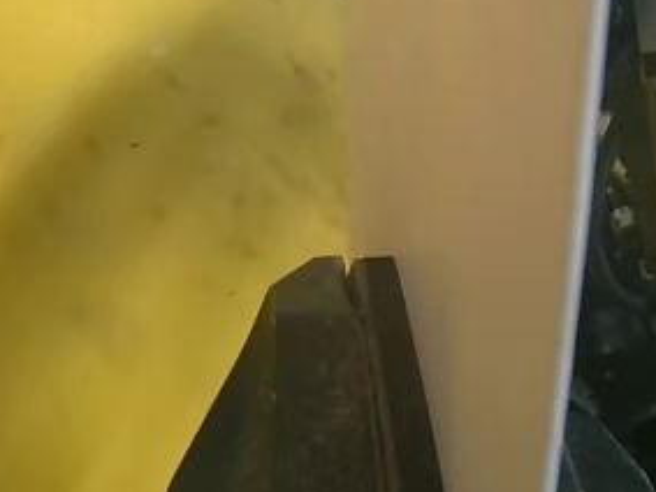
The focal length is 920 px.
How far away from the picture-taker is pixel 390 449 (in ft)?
0.211

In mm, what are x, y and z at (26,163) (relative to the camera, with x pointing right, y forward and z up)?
(-69, 206, 19)

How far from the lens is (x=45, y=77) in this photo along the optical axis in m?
0.227

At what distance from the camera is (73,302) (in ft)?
0.647

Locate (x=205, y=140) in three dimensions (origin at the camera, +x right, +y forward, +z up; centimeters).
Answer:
(-3.7, 27.3, 3.2)

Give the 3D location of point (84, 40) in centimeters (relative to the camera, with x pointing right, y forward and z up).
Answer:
(-6.8, 24.9, 5.7)

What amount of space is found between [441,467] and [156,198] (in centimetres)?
18.5

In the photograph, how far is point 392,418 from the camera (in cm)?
6.6

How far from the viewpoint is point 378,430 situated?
0.066 meters

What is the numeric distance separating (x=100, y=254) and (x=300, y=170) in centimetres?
11.1

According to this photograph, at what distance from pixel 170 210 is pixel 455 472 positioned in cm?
18.8

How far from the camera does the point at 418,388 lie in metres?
0.068

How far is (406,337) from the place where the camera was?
7.2 centimetres

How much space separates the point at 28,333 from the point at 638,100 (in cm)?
12.7

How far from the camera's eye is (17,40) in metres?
0.226

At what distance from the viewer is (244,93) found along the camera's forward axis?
0.306m

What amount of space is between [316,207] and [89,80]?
93 millimetres
